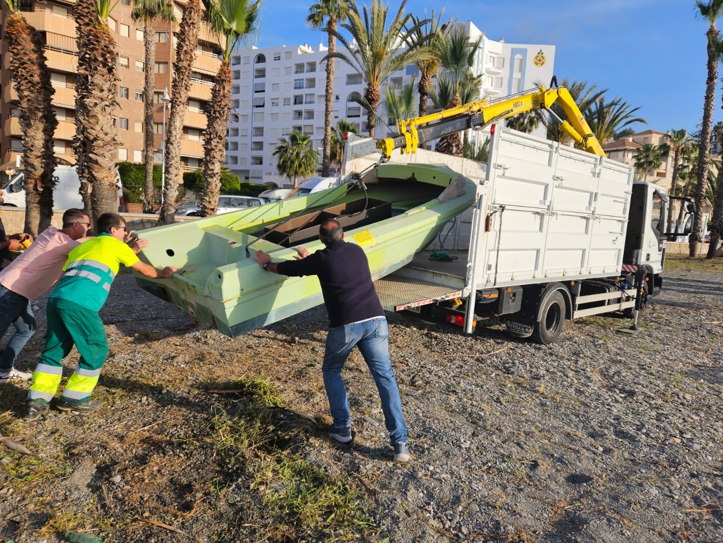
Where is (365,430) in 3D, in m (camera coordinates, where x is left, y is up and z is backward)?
(-0.03, -1.19, -3.87)

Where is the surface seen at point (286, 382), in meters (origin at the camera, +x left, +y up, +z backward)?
(0.69, -1.02, -4.79)

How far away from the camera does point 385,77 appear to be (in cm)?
1863

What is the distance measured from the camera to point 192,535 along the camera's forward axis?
2624 mm

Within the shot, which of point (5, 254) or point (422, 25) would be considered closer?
point (5, 254)

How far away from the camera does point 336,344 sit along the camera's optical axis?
11.4ft

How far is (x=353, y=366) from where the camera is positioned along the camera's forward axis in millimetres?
5355

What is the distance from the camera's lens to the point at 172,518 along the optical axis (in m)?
2.74

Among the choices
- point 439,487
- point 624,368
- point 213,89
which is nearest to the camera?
point 439,487

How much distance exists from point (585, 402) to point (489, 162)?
248cm

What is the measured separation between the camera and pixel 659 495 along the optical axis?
325cm

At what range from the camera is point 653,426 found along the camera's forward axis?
14.1 feet

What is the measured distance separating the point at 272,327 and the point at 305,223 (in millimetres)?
1640

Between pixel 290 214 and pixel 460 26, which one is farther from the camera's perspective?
pixel 460 26

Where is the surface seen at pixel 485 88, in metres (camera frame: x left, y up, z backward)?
(-14.26, 20.99, -58.69)

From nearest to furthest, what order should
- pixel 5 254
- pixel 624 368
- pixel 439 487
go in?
pixel 439 487, pixel 5 254, pixel 624 368

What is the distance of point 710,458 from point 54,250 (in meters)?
5.27

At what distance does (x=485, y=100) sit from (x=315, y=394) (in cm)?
551

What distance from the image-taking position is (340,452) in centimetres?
350

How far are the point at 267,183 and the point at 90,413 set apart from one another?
58706 millimetres

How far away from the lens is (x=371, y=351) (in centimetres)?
346

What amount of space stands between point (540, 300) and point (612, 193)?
6.98ft
